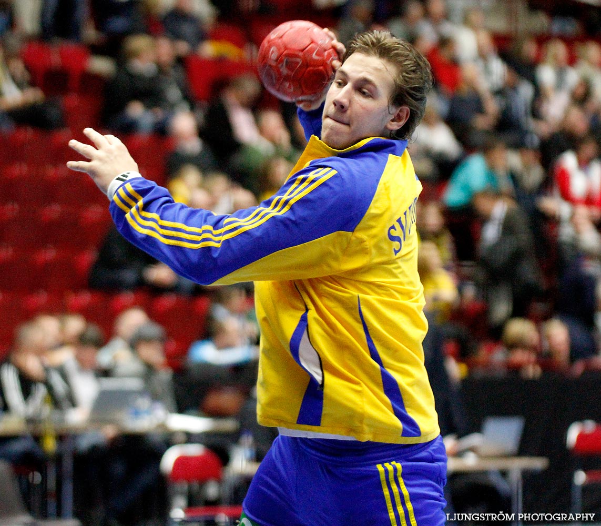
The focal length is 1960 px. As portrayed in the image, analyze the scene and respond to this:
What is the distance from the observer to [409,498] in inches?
219

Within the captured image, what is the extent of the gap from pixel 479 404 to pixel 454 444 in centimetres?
274

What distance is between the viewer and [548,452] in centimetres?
1566

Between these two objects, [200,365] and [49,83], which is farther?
[49,83]

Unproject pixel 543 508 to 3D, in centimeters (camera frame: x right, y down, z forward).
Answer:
(191, 193, 1541)

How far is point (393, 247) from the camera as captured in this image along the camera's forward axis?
5.81 m

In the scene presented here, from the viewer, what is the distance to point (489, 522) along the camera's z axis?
14.0 m

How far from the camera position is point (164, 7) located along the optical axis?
2428 cm

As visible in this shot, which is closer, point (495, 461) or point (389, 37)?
point (389, 37)

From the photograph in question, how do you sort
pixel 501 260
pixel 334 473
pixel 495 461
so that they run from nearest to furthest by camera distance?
pixel 334 473 → pixel 495 461 → pixel 501 260

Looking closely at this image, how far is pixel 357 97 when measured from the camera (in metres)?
5.86

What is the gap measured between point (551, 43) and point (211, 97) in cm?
774

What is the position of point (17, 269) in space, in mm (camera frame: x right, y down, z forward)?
(-2714, 58, 18766)

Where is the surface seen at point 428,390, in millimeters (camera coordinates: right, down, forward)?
(394, 392, 6008)

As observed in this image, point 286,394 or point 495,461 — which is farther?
point 495,461

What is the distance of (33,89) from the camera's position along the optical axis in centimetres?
2058

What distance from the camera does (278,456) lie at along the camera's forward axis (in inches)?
237

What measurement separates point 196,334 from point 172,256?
13073mm

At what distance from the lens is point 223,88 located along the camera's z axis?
23375 mm

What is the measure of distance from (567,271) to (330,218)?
48.6 feet

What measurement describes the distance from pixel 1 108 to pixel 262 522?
14.5 m

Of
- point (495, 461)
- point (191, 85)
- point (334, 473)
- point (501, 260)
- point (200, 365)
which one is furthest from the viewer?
point (191, 85)

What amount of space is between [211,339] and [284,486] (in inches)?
449
